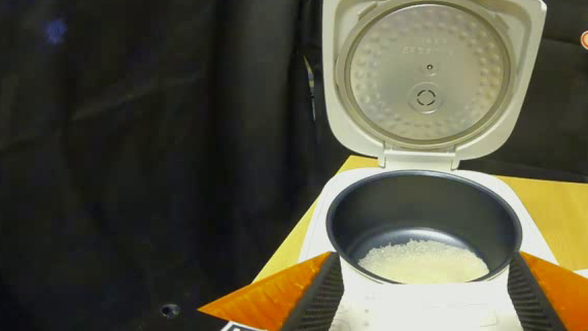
In camera coordinates, the surface at (440,137) has a depth of 34.9 centimeters.
Checking the surface at (462,220) against the surface at (275,113), the farther from the camera turns out to be the surface at (275,113).
The camera is separated from the surface at (209,99) by 66.0 centimeters.
The picture puts the surface at (253,67) at a depth of 69.6 centimeters.
Straight-line distance, the surface at (275,113) to the surface at (440,137): 48.0 centimeters.
The vector from the surface at (253,67) to the surface at (209,99) has a length of 12.8 centimeters.
The difference in camera distance, the surface at (365,228) minus the surface at (352,65), is 5.9 centimeters.
